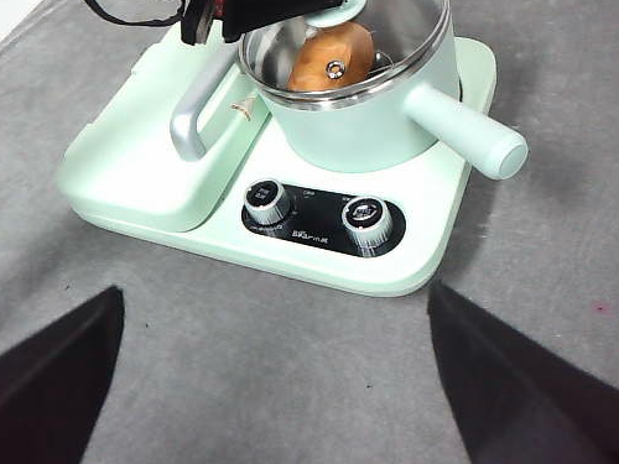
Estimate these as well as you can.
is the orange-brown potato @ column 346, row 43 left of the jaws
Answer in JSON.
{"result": false}
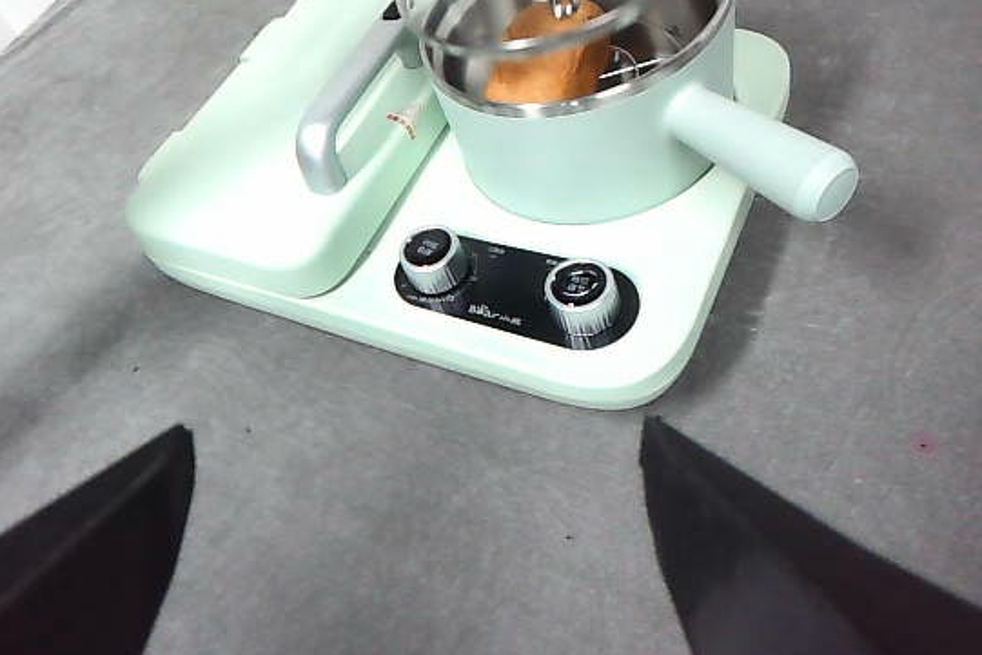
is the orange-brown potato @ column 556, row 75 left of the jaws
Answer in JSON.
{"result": false}
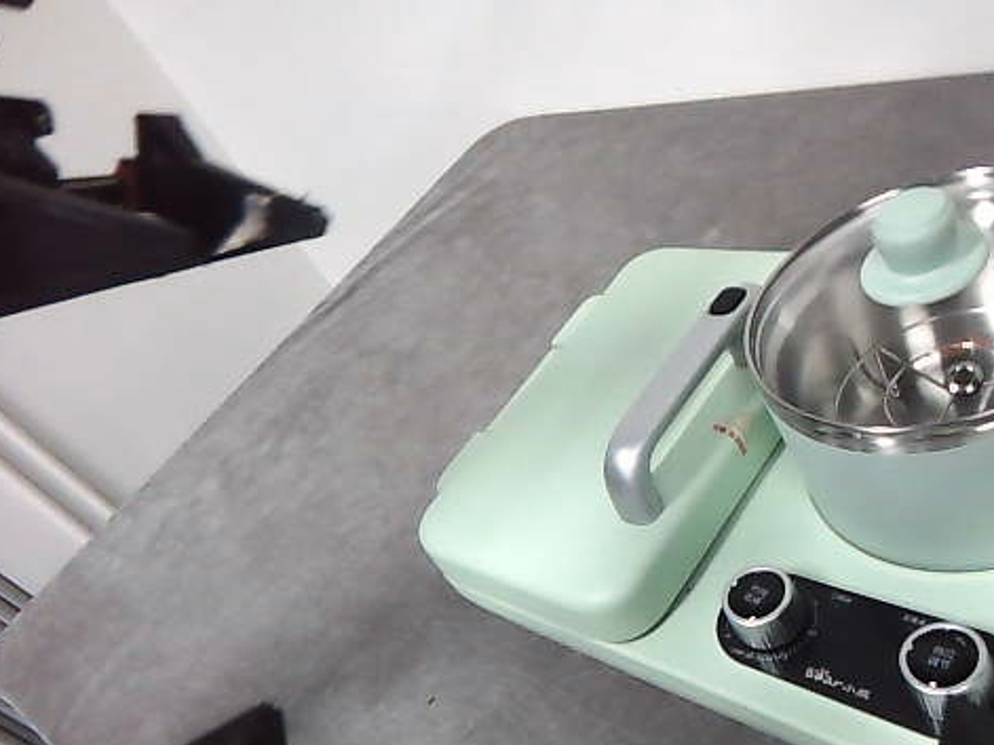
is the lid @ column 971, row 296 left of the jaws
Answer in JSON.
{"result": false}
